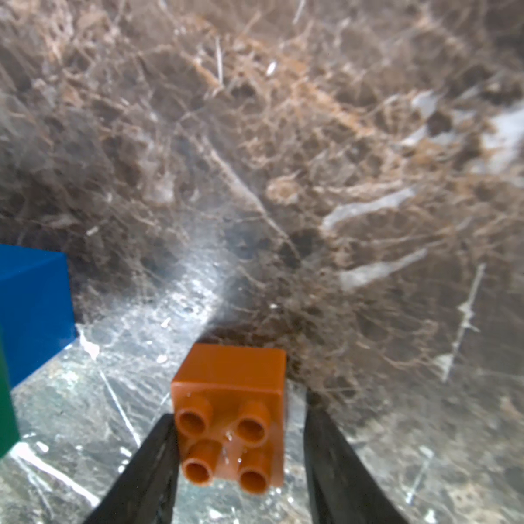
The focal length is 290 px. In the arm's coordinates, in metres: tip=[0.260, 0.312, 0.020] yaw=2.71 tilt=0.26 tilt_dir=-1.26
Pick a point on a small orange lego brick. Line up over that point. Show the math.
Small orange lego brick: at (230, 409)
Spot straight below the gripper: (246, 428)
Gap right in the picture ≈ -0.002 m
Gap up in the picture ≈ 0.017 m
Picture right, in the arm's axes = (cos(yaw), sin(yaw)) = (cos(2.71), sin(2.71)) = (-0.908, 0.418)
Picture up, in the arm's axes = (-sin(yaw), cos(yaw)) = (-0.418, -0.908)
Move = gap right × picture right + gap up × picture up = -0.002 × (-0.908, 0.418) + 0.017 × (-0.418, -0.908) = (-0.005, -0.016) m
New position = tip + move = (0.260, 0.312) + (-0.005, -0.016) = (0.255, 0.296) m
Distance to move = √((-0.005)² + (-0.016)²) = 0.017 m
Lined up already (within 0.02 m)? 0.017 < 0.02, so yes
